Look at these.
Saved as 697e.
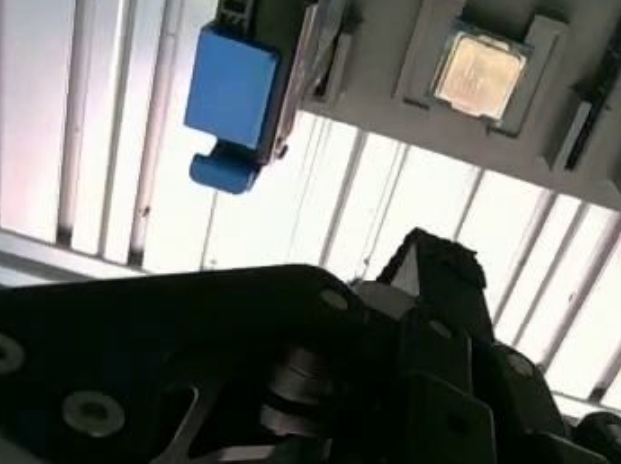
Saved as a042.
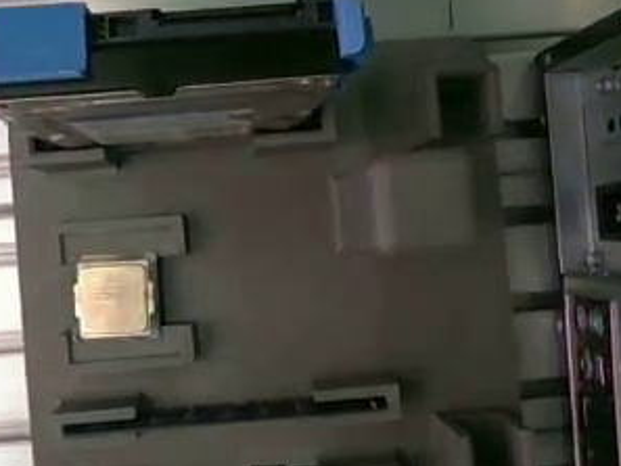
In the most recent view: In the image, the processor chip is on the left.
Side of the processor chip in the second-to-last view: right.
